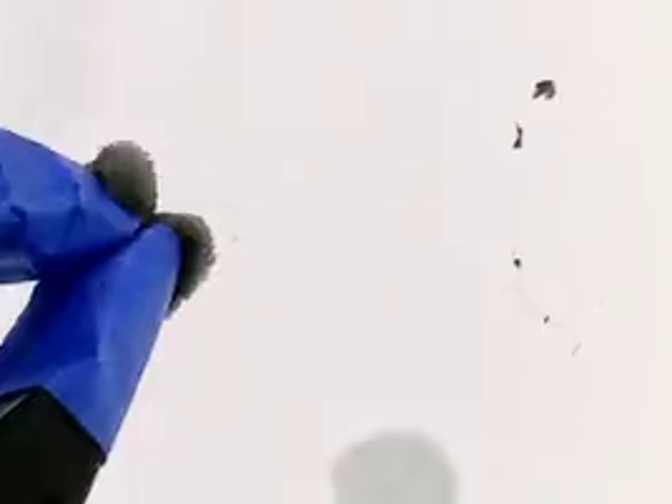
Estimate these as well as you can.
What distance separates the spot at pixel x=435, y=179 from the spot at pixel x=307, y=144?
[A] 3.3 centimetres
[B] 1.6 centimetres
[C] 7.1 centimetres
[D] 0.7 centimetres
A
Looking at this photo, what's the depth of the spot at pixel x=445, y=420?
[A] 17.6 centimetres
[B] 31.8 centimetres
A
is the spot at pixel x=53, y=352 nearer to camera compared to the spot at pixel x=545, y=332
[A] No
[B] Yes
B
The spot at pixel x=655, y=216 — depth?
[A] 47.7 centimetres
[B] 23.5 centimetres
[C] 33.5 centimetres
[D] 16.5 centimetres
D
depth of the spot at pixel x=189, y=382
[A] 15.0 centimetres
[B] 21.5 centimetres
[C] 30.7 centimetres
[D] 43.8 centimetres
B
What's the range from the camera to the spot at pixel x=435, y=179?
[A] 29.9 centimetres
[B] 19.4 centimetres
B
Can you tell how far the spot at pixel x=307, y=144 is from the camera?
[A] 21.7 centimetres
[B] 11.5 centimetres
[C] 41.0 centimetres
A
